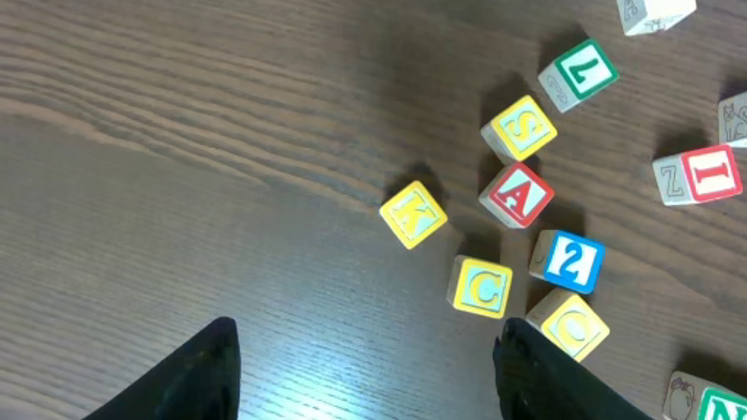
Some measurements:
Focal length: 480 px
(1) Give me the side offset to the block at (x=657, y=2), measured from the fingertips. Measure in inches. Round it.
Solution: 7 to the right
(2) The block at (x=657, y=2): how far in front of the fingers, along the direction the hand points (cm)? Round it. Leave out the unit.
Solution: 23
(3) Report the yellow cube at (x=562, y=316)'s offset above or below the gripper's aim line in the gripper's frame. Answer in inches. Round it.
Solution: 5 down
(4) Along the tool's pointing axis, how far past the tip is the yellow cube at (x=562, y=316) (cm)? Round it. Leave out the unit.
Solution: 14
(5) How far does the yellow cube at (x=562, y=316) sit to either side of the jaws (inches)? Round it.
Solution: 5 to the right
